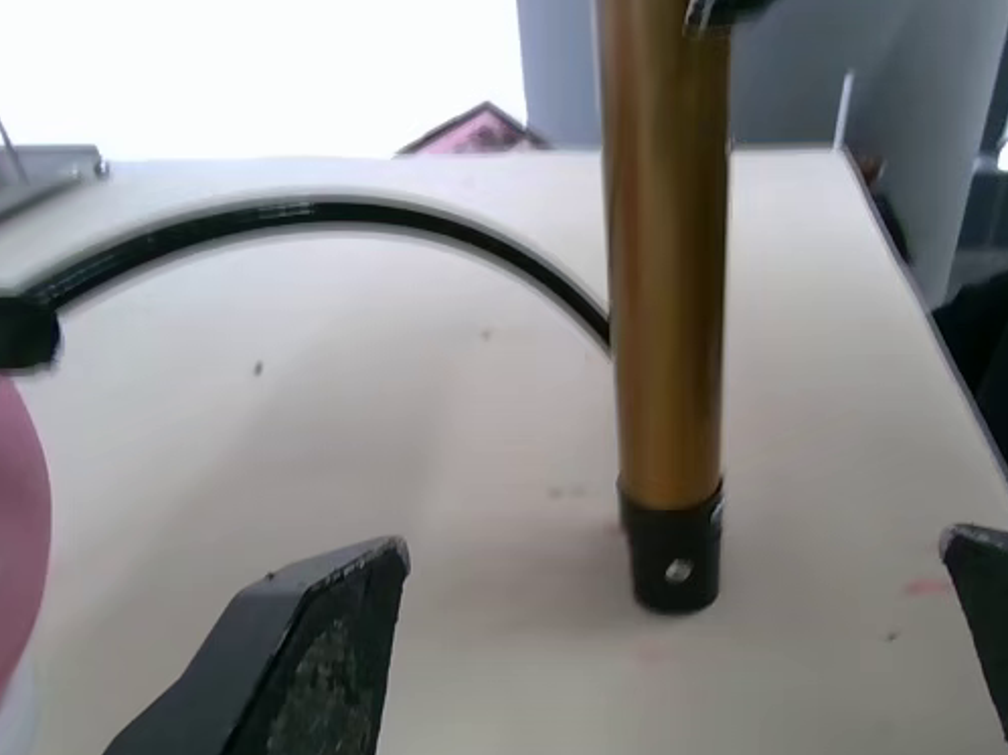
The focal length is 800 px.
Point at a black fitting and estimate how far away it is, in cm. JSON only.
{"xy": [675, 547], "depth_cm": 22.1}
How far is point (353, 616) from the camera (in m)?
0.08
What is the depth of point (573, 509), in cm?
28.2
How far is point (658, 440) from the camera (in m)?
0.20
